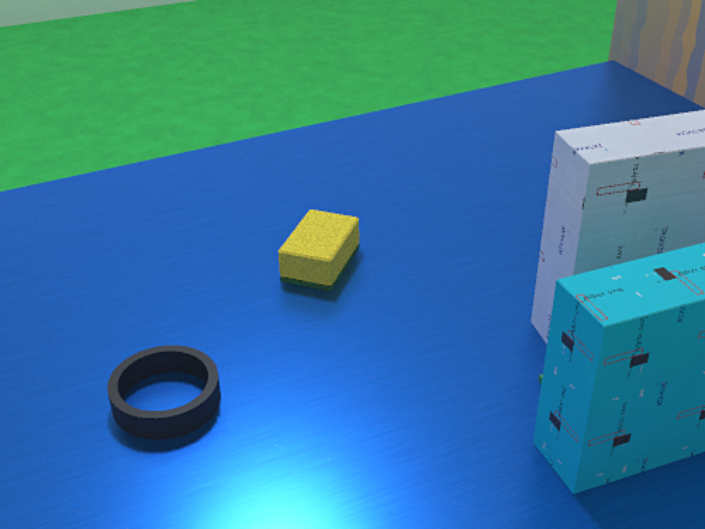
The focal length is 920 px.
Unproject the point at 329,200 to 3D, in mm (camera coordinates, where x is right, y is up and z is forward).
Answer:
(-26, 74, 1056)

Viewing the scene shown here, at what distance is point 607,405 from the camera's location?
2.115 feet

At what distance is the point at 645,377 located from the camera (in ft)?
2.111

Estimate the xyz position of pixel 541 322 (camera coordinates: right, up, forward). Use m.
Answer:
(0.172, -0.053, 0.840)

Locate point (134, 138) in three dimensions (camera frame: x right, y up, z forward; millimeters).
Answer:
(-635, 367, 2665)

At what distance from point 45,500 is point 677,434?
0.480 m

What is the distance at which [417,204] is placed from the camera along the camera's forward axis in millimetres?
1045

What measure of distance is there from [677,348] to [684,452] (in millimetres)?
118

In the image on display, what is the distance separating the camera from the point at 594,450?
66.8 cm

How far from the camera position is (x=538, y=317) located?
844 millimetres

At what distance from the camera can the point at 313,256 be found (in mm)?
891

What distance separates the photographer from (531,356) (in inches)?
32.34

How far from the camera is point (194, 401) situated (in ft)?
2.431

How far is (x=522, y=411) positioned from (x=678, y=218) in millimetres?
203

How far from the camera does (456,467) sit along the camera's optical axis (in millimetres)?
711

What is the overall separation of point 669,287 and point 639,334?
43mm
